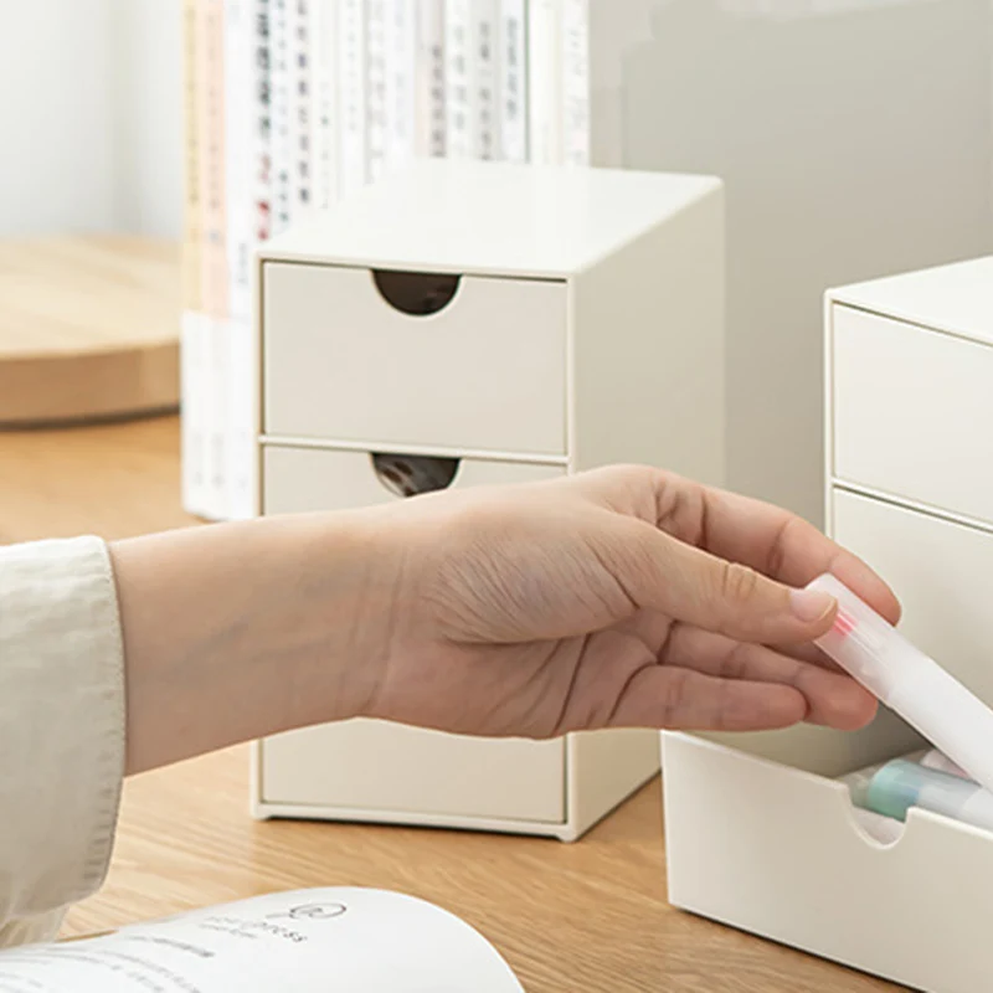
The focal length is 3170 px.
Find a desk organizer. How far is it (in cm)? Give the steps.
Pixel: (477, 404)
Edges: (402, 821), (531, 170)
Size in the image = sqrt((531 - 402)**2 + (821 - 170)**2) = 664 px
True size ~ 19.5 cm
Distance from the camera = focal length * true size / size in the image = 3170 * 19.5 / 664 = 93.1 cm
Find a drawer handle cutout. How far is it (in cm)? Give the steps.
Pixel: (416, 291)
Edges: (376, 286), (454, 294)
Size in the image = sqrt((454 - 376)**2 + (294 - 286)**2) = 78 px
True size ~ 2.4 cm
Distance from the camera = focal length * true size / size in the image = 3170 * 2.4 / 78 = 97.5 cm
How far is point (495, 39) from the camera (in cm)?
107.7
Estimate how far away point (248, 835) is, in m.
0.932
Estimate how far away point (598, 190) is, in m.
0.998
